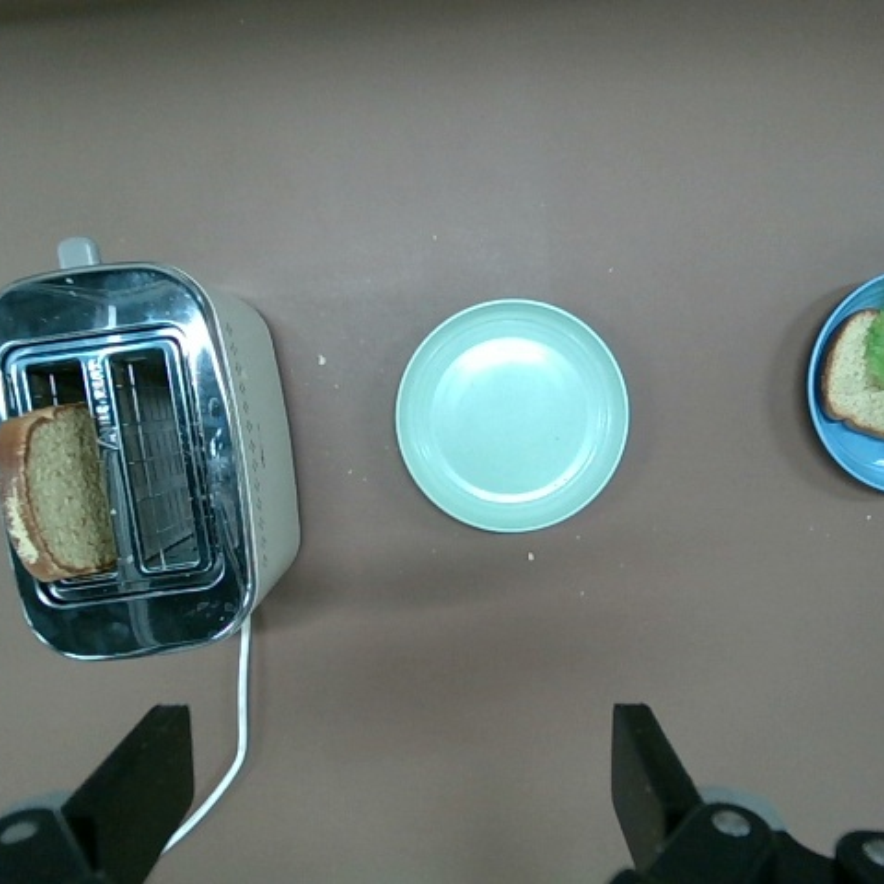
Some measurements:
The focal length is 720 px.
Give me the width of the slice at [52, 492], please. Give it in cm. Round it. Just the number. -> 6
